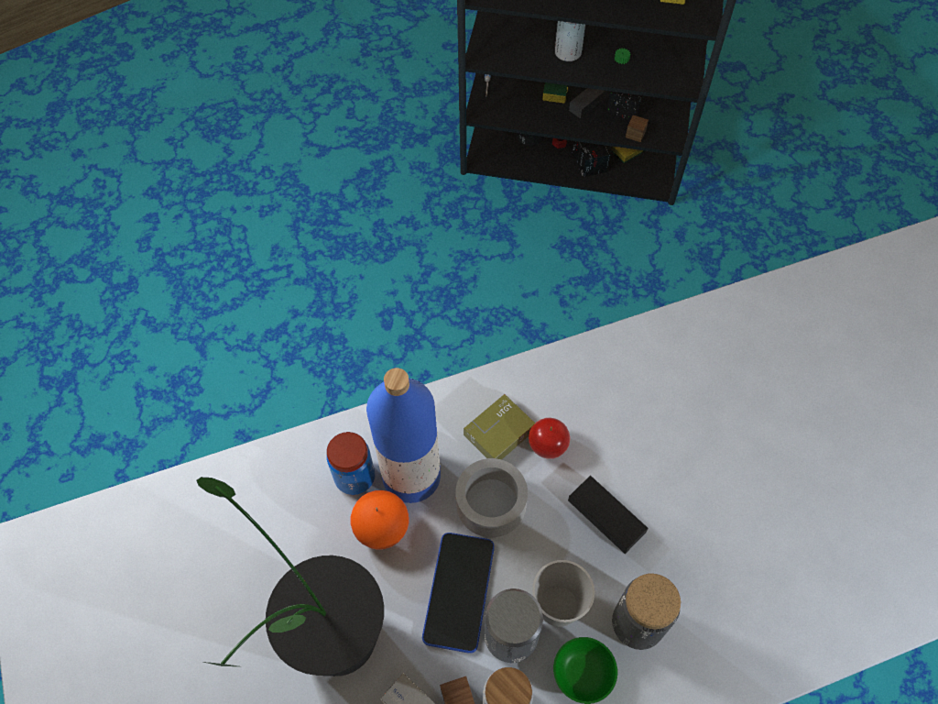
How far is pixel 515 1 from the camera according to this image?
207.4cm

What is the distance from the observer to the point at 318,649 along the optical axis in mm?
1113

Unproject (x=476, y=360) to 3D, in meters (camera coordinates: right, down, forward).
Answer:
(0.019, 0.022, 2.272)

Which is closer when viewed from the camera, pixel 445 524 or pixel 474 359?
pixel 445 524

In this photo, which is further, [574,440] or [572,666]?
[574,440]

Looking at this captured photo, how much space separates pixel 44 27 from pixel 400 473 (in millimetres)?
2326

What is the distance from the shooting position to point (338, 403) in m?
2.214

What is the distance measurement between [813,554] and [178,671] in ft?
2.967

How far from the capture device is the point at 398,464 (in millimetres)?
1217

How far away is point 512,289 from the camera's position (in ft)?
7.796

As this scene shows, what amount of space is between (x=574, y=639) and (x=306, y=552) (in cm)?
39.9

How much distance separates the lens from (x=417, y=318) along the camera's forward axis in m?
2.333

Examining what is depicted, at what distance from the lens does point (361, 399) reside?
222.0cm

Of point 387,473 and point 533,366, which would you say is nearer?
point 387,473

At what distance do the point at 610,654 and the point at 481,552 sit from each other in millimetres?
226

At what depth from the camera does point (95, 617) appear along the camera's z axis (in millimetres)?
1266

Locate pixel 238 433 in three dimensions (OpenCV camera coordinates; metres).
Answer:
(-0.552, 0.194, 2.177)
